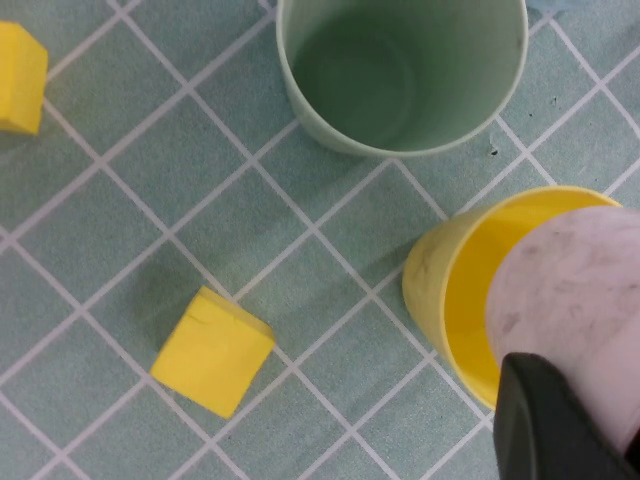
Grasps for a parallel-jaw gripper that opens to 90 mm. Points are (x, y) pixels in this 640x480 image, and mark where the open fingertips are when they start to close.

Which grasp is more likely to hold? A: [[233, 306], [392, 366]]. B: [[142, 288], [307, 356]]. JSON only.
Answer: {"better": "B", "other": "finger_hits_object"}

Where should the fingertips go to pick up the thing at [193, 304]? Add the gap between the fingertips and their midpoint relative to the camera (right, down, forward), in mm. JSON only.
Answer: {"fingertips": [[153, 309], [272, 378]], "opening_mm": 59, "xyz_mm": [-46, 42, 261]}

